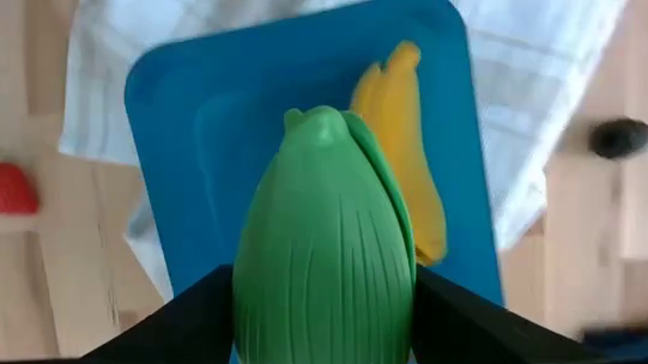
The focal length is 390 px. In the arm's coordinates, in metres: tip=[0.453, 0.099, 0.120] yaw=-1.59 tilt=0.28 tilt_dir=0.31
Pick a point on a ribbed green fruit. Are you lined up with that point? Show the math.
Ribbed green fruit: pixel (324, 268)
Going straight down, the gripper lands at: (323, 281)
Gap right in the image: about 0.000 m
Gap up in the image: about 0.011 m
Image right, in the arm's axes = (cos(yaw), sin(yaw)) = (cos(-1.59), sin(-1.59)) = (-0.019, -1.000)
Image up, in the arm's axes = (-sin(yaw), cos(yaw)) = (1.000, -0.019)
Move = gap right * image right + gap up * image up = 0.000 * (-0.019, -1.000) + 0.011 * (1.000, -0.019) = (0.011, 0.000) m
Goal = tip + move = (0.453, 0.099) + (0.011, 0.000) = (0.464, 0.099) m
Length of the move = sqrt(0.011^2 + 0.000^2) = 0.011 m
Lined up (within 0.02 m)? 0.011 < 0.02, so yes
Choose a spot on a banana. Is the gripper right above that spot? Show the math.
Banana: pixel (405, 143)
Going straight down, the gripper lands at: (323, 281)
Gap right in the image: about 0.036 m
Gap up in the image: about 0.044 m
Image right, in the arm's axes = (cos(yaw), sin(yaw)) = (cos(-1.59), sin(-1.59)) = (-0.019, -1.000)
Image up, in the arm's axes = (-sin(yaw), cos(yaw)) = (1.000, -0.019)
Move = gap right * image right + gap up * image up = 0.036 * (-0.019, -1.000) + 0.044 * (1.000, -0.019) = (0.043, -0.037) m
Goal = tip + move = (0.453, 0.099) + (0.043, -0.037) = (0.496, 0.062) m
Length of the move = sqrt(0.043^2 + (-0.037)^2) = 0.057 m
Lined up (within 0.02 m)? 0.057 >= 0.02, so no
